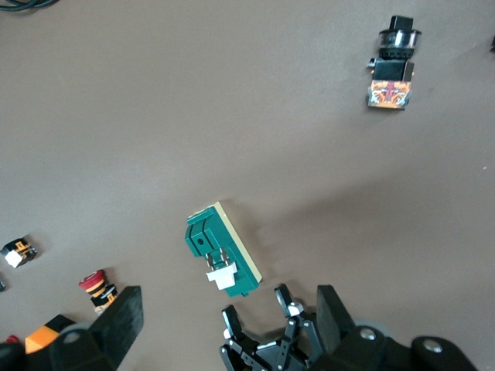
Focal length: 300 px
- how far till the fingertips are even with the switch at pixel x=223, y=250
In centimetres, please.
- Roughly 19.8cm.
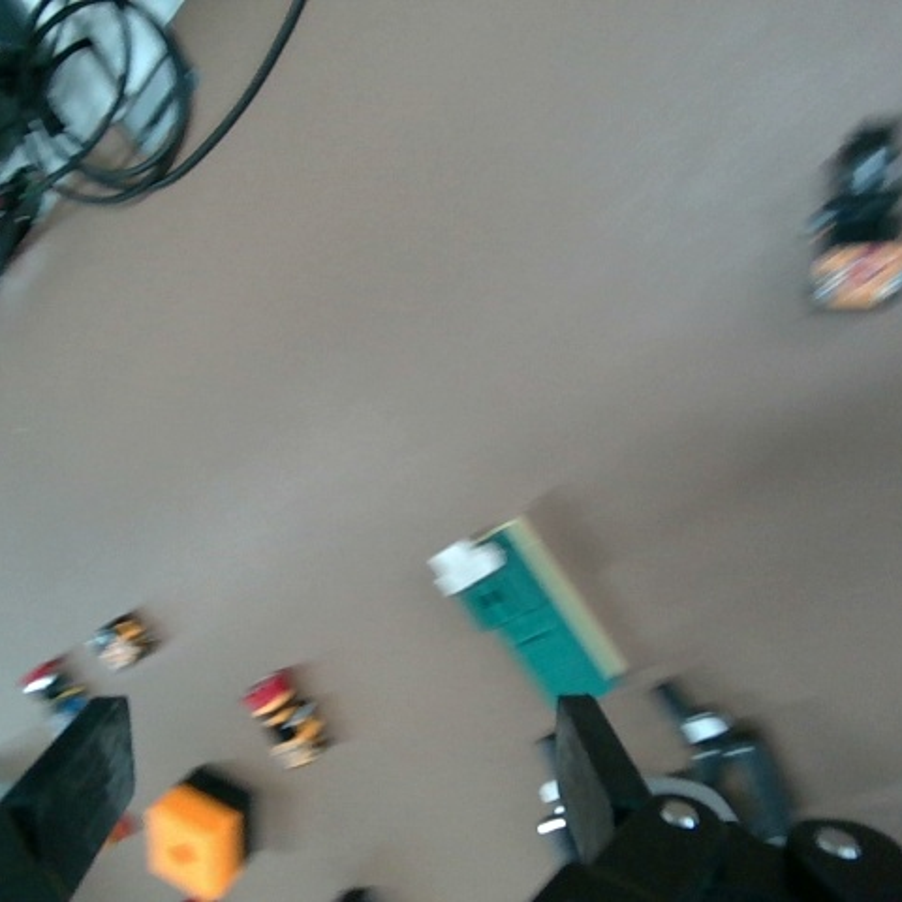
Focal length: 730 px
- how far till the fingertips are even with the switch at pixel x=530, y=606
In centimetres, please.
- Roughly 26.5cm.
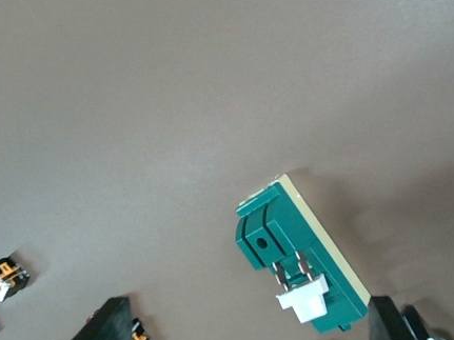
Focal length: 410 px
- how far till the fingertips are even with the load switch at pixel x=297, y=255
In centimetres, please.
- Roughly 12.5cm.
